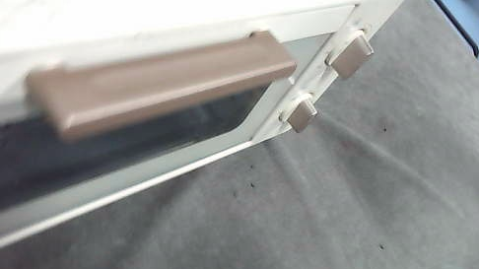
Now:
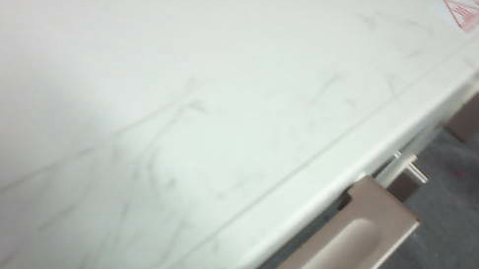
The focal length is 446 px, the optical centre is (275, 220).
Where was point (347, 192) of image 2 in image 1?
[254, 33]
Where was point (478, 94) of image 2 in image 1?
[356, 39]
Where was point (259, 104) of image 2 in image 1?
out of view
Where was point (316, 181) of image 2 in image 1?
[236, 3]
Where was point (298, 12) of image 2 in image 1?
out of view
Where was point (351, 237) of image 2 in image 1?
[251, 52]
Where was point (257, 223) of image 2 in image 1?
[194, 5]
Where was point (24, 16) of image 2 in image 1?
out of view
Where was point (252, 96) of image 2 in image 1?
out of view
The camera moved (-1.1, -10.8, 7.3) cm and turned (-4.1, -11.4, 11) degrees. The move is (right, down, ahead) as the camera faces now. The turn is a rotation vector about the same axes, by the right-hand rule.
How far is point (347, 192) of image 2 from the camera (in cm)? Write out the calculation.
Match in image 1: (254, 33)
Lens distortion: small
With the camera's turn undone = (254, 33) rotated by (4.1, 11.4, -11) degrees = (304, -7)
Parallax in y = -7 - 192 = -199 px
Pixels from centre = -7 - 220 = -227 px
Depth = (focal length × move down - pixels from centre × move ahead) / parallax = (446 × (-10.8) - (-227) × 7.3) / (-199) = (-4816.8 - (-1657.1)) / (-199) = -3159.7 / (-199) = 15.9 cm
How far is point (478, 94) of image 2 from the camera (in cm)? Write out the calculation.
Match in image 1: (356, 39)
Lens distortion: small
With the camera's turn undone = (356, 39) rotated by (4.1, 11.4, -11) degrees = (413, -32)
Parallax in y = -32 - 94 = -126 px
Pixels from centre = -32 - 220 = -252 px
Depth = (focal length × move down - pixels from centre × move ahead) / parallax = (446 × (-10.8) - (-252) × 7.3) / (-126) = (-4816.8 - (-1839.6)) / (-126) = -2977.2 / (-126) = 23.6 cm
